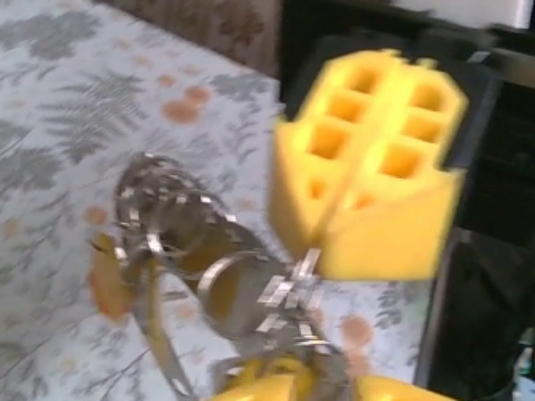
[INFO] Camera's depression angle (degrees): 43
